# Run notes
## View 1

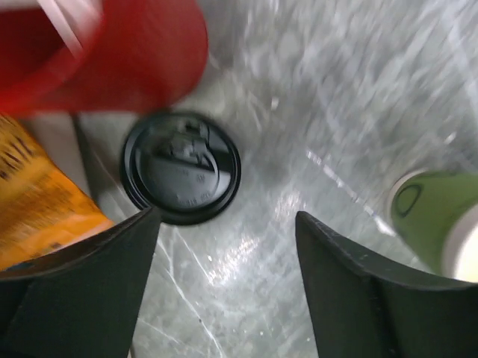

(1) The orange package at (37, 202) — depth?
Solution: Roughly 18.4 cm.
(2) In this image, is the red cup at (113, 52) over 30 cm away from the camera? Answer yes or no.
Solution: No.
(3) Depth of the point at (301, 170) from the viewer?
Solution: Roughly 24.0 cm.
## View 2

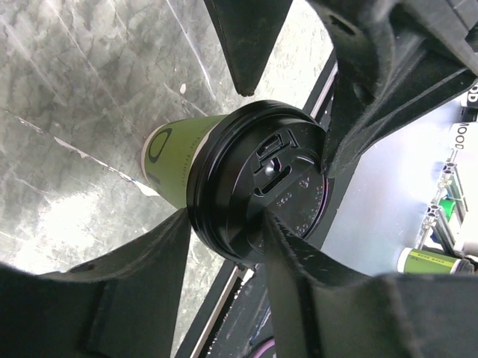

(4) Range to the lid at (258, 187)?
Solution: Roughly 13.6 cm.
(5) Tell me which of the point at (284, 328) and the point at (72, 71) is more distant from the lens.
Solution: The point at (72, 71).
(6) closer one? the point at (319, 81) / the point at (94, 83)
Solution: The point at (94, 83).
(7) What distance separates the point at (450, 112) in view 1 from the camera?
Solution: Roughly 22.7 cm.
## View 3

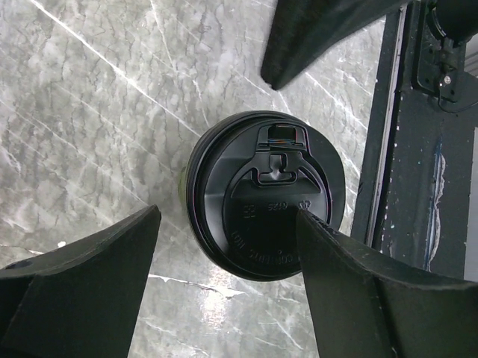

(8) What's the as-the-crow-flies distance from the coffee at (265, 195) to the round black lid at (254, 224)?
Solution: Roughly 1.5 cm.
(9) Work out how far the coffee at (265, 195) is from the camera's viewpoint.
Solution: Roughly 14.5 cm.
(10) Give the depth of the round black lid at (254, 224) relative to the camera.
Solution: Roughly 14.3 cm.
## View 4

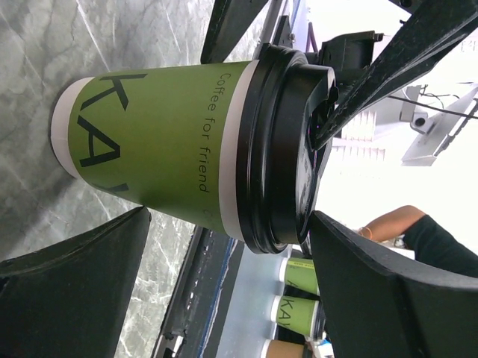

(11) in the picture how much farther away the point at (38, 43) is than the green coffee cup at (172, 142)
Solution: Roughly 2.5 cm.
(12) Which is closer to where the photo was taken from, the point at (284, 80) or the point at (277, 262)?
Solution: The point at (284, 80).
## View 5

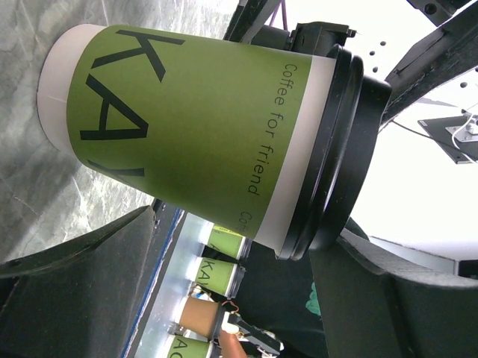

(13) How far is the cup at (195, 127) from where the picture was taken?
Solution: Roughly 9.5 cm.
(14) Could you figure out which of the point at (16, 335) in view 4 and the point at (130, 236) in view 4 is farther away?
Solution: The point at (130, 236) in view 4.
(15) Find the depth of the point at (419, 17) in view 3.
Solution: Roughly 35.6 cm.
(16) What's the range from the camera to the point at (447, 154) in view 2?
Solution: Roughly 71.9 cm.
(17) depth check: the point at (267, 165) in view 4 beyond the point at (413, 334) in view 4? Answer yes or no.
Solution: Yes.
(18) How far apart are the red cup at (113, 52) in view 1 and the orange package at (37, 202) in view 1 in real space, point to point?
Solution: Roughly 13.0 cm.
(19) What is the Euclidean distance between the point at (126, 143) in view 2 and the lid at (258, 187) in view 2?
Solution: Roughly 12.8 cm.
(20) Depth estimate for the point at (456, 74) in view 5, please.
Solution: Roughly 10.9 cm.
